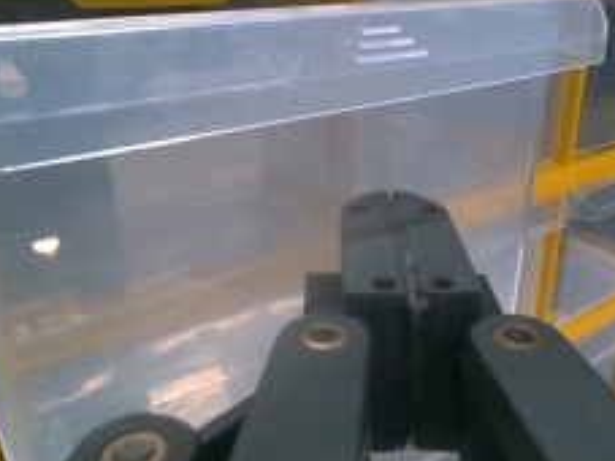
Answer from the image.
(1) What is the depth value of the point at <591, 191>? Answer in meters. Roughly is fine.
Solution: 0.27 meters.
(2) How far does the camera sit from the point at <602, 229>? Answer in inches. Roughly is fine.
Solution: 12 inches.
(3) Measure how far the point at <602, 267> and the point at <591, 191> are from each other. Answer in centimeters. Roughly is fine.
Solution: 7 centimeters.
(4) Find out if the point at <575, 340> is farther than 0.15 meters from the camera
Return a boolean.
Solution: True
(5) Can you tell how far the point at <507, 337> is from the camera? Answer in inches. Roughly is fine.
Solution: 3 inches.
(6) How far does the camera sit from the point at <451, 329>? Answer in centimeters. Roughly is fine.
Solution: 8 centimeters.
